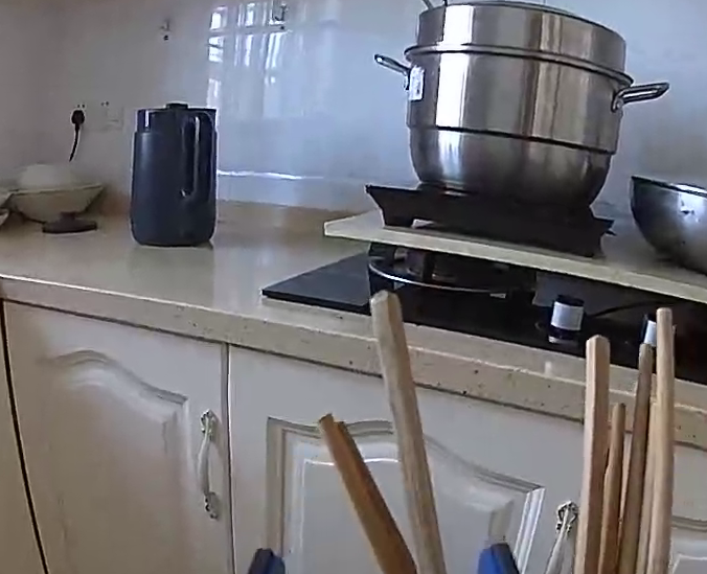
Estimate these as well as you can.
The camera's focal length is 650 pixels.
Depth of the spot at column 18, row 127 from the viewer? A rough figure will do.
139 centimetres.
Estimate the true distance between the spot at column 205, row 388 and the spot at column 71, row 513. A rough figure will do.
40 centimetres.
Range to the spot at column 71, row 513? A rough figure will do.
89 centimetres.
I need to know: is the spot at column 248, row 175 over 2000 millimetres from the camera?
Nope.
